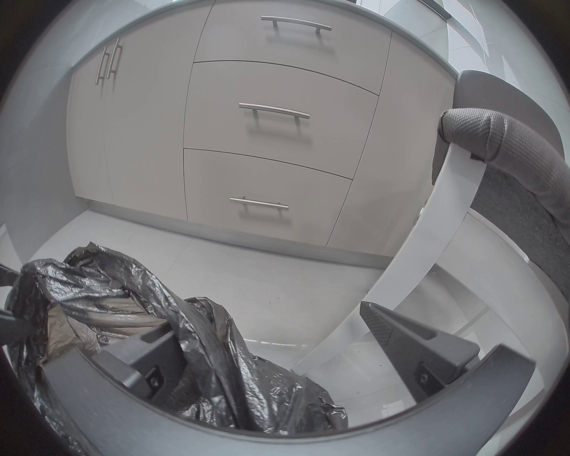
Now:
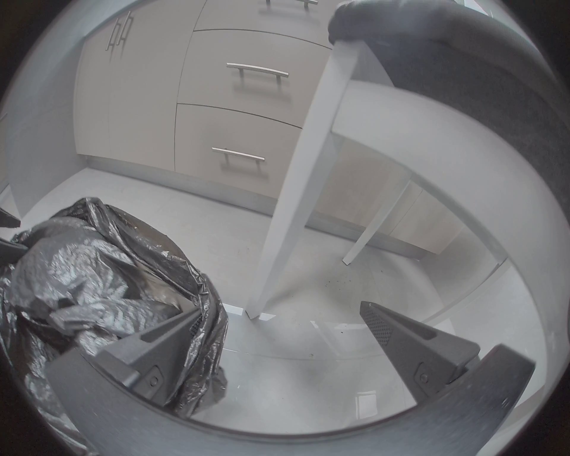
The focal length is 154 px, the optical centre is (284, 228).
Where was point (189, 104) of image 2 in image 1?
[198, 148]
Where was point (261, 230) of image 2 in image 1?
[285, 274]
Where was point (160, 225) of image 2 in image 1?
[179, 282]
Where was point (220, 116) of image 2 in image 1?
[235, 162]
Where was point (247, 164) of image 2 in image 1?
[268, 211]
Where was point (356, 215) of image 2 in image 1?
[377, 247]
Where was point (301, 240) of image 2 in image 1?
[326, 278]
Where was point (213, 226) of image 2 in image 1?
[237, 277]
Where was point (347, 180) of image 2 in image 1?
[369, 217]
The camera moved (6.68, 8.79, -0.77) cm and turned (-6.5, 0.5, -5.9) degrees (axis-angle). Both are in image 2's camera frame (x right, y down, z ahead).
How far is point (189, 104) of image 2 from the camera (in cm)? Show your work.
In image 1: (198, 148)
Lens distortion: too large to triangulate
Depth by eye ≈ 31.0 cm
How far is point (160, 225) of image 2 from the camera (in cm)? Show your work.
In image 1: (179, 282)
Lens distortion: too large to triangulate
Depth by eye ≈ 39.3 cm
